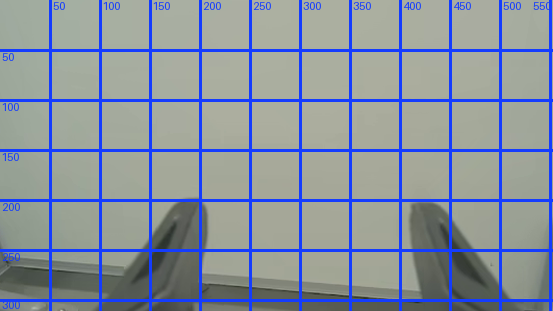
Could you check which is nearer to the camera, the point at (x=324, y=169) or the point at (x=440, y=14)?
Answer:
The point at (x=440, y=14).
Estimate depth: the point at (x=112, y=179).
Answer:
82.0 centimetres.
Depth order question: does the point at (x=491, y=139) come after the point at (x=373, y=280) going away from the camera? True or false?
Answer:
False.
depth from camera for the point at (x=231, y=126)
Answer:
73.6 centimetres.
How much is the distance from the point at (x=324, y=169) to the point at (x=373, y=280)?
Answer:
19.9 centimetres.
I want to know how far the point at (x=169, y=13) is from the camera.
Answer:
69.2 centimetres.
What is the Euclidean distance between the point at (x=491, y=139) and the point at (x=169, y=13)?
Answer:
45.7 centimetres.
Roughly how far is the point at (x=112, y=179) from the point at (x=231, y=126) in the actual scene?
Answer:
22.8 centimetres.
